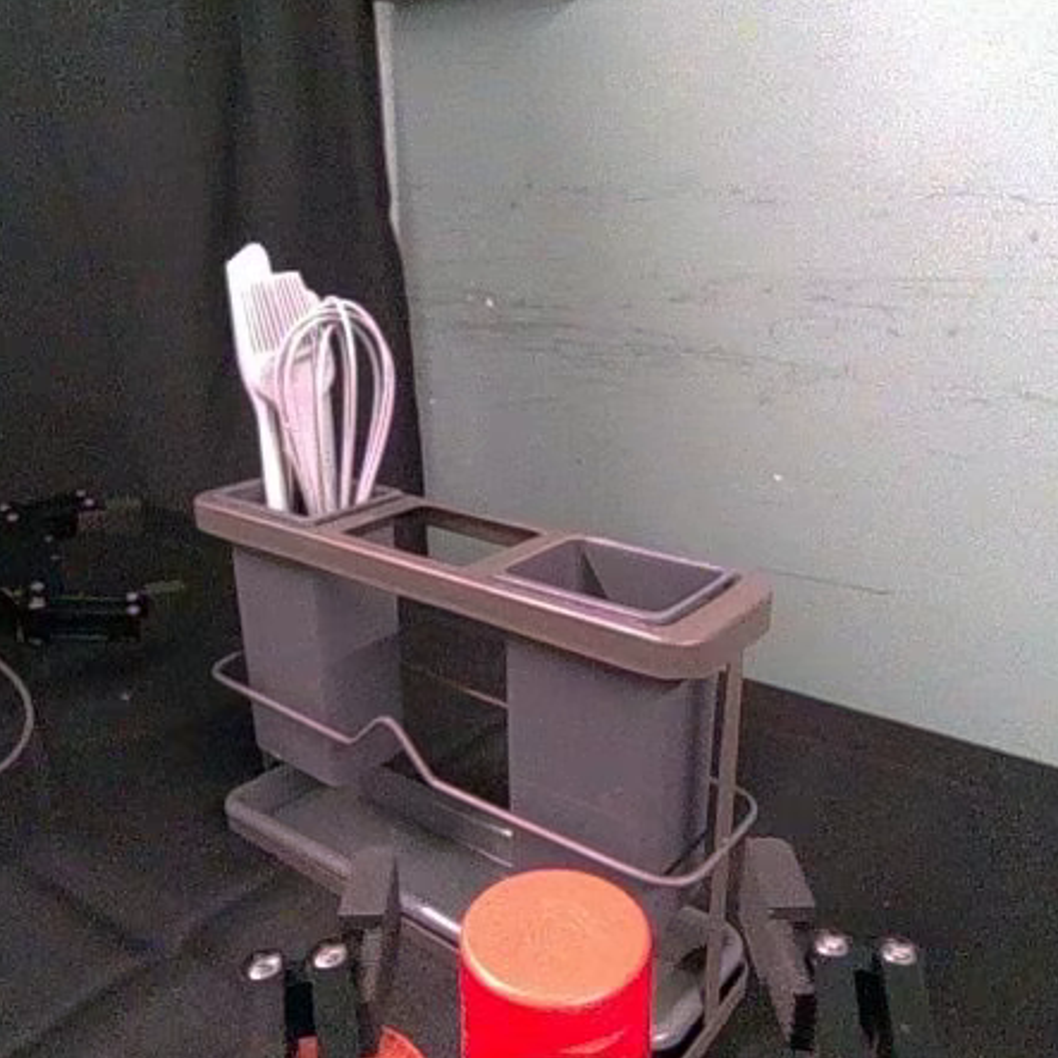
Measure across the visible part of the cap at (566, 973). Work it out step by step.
True size ≈ 2.8 cm
Endpoints: (459, 978), (652, 970)
Apparent size = √((652 − 459)² + (978 − 970)²) = 193 px
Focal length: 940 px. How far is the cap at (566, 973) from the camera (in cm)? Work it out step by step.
Distance from the camera = focal length × true size / apparent size = 940 × 2.8 / 193 = 13.6 cm
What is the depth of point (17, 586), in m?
0.431
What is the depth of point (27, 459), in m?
0.859
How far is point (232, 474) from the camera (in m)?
0.959
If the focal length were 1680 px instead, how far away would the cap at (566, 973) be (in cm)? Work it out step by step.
Distance from the camera = focal length × true size / apparent size = 1680 × 2.8 / 193 = 24.4 cm
